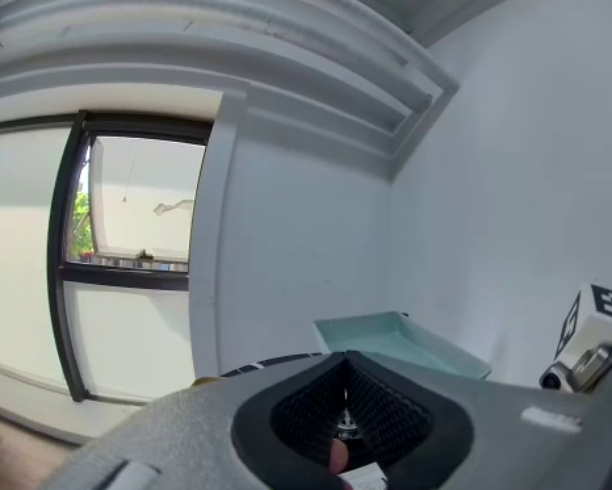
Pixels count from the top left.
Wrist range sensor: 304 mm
**Judge whether the point seen at [398, 340] lies more than 0.4 metres away from the camera.**
no

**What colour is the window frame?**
Dark brown or black

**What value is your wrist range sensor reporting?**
My wrist range sensor is reporting 304 mm.

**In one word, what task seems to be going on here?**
Unclear

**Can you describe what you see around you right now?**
I see the corner of a room with pale walls, pipes or ledges running along the top, and a dark-framed window on the left with a pane swung open. A shallow, pale green tray sits near the corner, and a white block with black markings is at the right edge. My grey and black gripper fills the bottom of the view, with a fingertip visible between its jaws.

